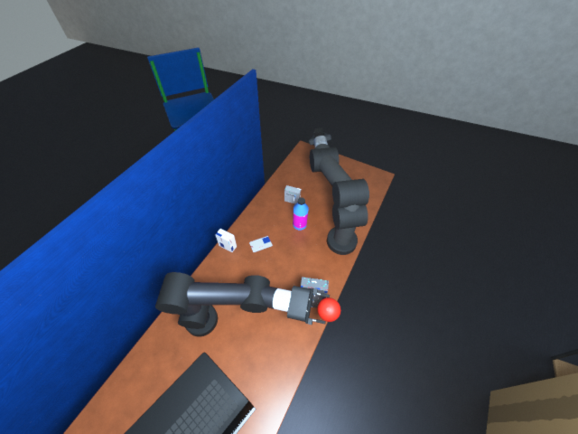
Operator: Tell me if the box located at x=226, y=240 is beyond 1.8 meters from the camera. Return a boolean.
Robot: False
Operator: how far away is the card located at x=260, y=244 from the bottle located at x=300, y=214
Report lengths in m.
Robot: 0.215 meters
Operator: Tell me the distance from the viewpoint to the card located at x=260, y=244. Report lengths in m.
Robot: 1.253 meters
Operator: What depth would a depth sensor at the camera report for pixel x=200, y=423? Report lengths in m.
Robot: 0.868 meters
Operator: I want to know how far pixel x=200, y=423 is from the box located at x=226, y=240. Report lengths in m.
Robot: 0.598 meters
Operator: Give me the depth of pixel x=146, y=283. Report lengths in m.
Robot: 1.380 meters
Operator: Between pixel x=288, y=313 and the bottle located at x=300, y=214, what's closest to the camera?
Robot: Pixel x=288, y=313
